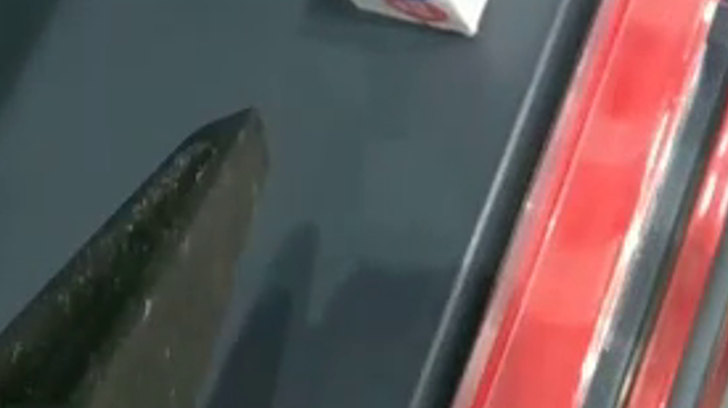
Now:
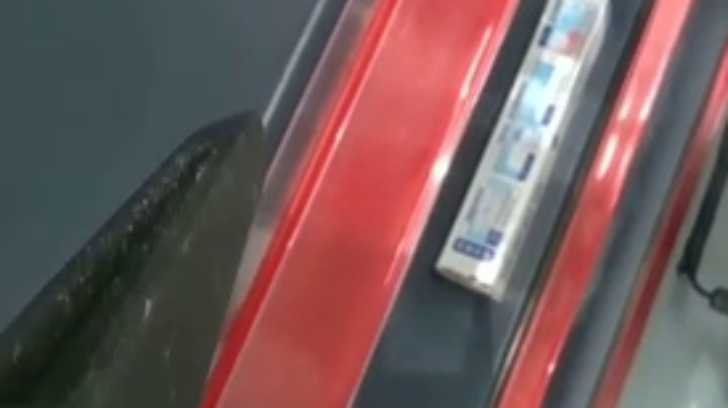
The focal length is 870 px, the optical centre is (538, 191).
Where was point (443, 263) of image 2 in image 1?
hidden
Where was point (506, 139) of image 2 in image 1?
hidden
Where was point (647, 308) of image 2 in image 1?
out of view
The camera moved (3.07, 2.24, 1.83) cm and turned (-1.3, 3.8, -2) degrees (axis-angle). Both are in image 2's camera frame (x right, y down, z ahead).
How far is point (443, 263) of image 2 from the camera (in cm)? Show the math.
Match in image 1: hidden, so can't triangulate
Depth by eye ≈ 55.5 cm
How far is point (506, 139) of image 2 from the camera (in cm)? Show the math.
Match in image 1: hidden, so can't triangulate
Depth by eye ≈ 57.5 cm
